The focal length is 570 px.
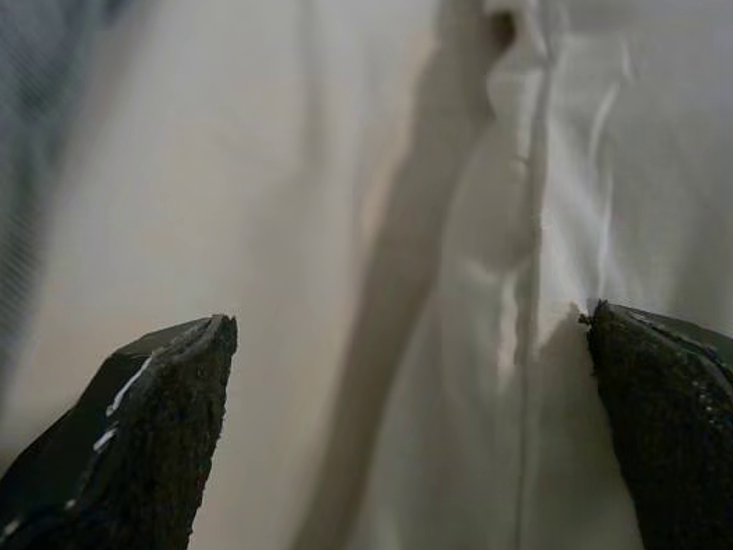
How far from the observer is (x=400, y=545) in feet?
0.368

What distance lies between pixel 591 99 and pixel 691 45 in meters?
0.029

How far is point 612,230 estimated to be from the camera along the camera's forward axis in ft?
0.386

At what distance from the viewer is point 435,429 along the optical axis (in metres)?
0.120

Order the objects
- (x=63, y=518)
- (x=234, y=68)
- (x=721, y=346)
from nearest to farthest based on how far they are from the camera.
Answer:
(x=63, y=518) < (x=721, y=346) < (x=234, y=68)

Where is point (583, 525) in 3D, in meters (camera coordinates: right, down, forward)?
(0.035, 0.040, 0.090)

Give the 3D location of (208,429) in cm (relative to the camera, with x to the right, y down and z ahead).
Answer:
(-2.7, 2.6, 9.6)

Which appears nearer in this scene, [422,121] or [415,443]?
[415,443]

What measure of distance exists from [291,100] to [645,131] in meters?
0.131

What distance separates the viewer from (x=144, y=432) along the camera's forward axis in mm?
70

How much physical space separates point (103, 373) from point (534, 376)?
7.2 centimetres

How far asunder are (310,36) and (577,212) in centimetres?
16.9

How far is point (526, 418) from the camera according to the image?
0.334ft

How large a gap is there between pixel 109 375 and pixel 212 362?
0.023 meters

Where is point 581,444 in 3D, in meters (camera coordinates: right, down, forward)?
(0.037, 0.029, 0.097)

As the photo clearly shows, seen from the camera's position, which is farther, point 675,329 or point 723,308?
point 723,308

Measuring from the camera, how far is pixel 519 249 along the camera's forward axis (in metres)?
0.118

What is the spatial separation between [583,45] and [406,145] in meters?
0.087

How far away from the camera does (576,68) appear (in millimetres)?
150

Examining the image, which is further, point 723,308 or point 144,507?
point 723,308

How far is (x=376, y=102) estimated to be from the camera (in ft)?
0.792

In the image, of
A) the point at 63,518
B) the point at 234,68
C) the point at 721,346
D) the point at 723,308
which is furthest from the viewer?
the point at 234,68

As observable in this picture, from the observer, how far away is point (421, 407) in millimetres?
131
